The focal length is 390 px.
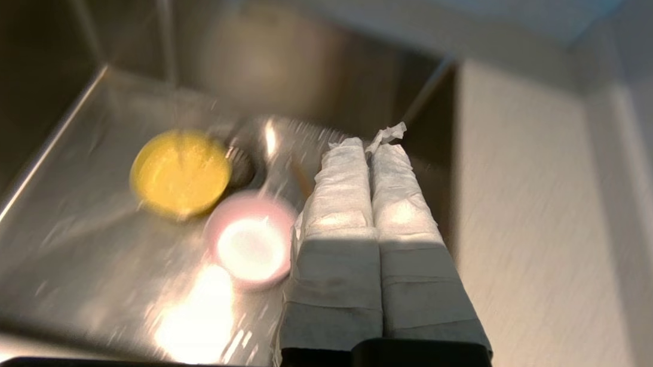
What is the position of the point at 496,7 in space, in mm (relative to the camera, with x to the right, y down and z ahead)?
(228, -237, 510)

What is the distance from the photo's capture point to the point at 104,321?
44.6 cm

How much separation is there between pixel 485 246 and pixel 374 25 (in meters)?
0.29

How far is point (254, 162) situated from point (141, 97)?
204 millimetres

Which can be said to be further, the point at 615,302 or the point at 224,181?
the point at 224,181

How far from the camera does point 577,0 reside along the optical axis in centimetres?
48.8

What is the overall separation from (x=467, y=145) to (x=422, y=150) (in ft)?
0.29

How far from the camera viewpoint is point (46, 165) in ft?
1.69

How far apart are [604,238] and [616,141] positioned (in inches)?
4.44

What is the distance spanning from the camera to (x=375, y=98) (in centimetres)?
54.0

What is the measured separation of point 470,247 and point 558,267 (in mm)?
89

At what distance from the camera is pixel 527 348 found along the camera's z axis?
1.018ft

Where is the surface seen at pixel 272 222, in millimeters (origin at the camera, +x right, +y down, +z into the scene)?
(-74, 53, 531)

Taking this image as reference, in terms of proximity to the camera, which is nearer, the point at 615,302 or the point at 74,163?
the point at 615,302

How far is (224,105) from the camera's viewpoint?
0.61 m

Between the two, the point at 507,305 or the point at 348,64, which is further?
the point at 348,64

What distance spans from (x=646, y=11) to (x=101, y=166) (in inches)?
28.15

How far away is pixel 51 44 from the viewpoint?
1.580 ft

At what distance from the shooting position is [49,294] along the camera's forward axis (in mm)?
448

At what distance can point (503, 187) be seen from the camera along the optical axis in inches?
15.34

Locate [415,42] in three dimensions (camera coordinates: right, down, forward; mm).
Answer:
(109, -174, 468)
